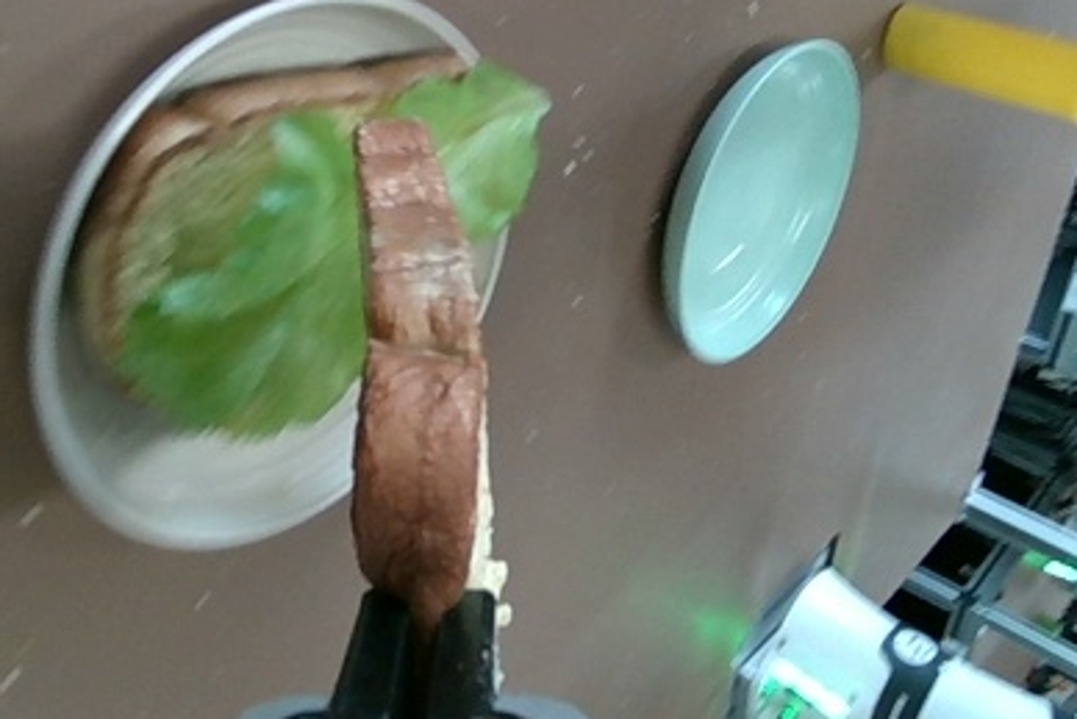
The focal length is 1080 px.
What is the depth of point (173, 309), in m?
0.315
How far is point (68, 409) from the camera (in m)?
0.323
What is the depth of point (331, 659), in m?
0.501
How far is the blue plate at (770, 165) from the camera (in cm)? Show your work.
True size ≈ 19.7 cm
Edges: (705, 358), (810, 42)
Apparent size = sqrt((810 - 705)^2 + (358 - 42)^2) = 333 px
Distance = focal length * true size / apparent size = 1080 * 19.7 / 333 = 63.9 cm
